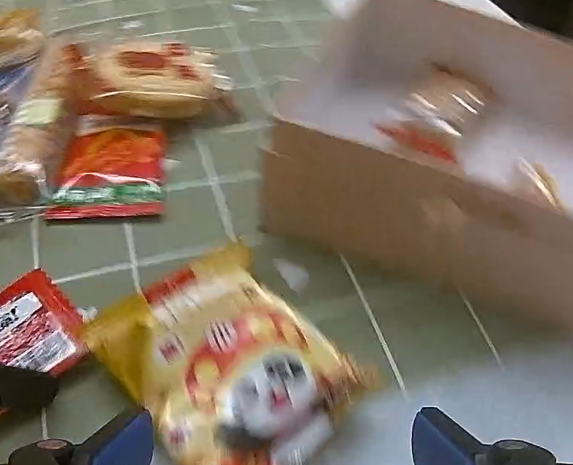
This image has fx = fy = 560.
How far does the spot at (412,333) lie from the point of view of this shot? Reply in plain English.
Measured from the camera, the spot at (412,333) is 245 mm away.
Which sits closer to the camera, the spot at (140,57) or the spot at (551,397), in this frame? Reply in plain English.
Of the spot at (140,57) and the spot at (551,397), the camera is closer to the spot at (551,397).
Depth reading at the spot at (506,159)? Reply in plain English.
The camera is separated from the spot at (506,159) by 339 mm.
How far does the spot at (140,57) sit from the spot at (48,370)? Reply in plain English.
The distance separating the spot at (48,370) and the spot at (140,57) is roughly 216 mm.
Say the depth of the spot at (60,134). Reply in plain English.
Seen from the camera, the spot at (60,134) lies at a depth of 301 mm.
depth of the spot at (48,370)
Reply in plain English.
Looking through the camera, the spot at (48,370) is about 210 mm away.
I'd like to know the distance between the spot at (60,134) and the spot at (6,258). Reply in plain English.
The actual distance between the spot at (60,134) and the spot at (6,258) is close to 81 mm.
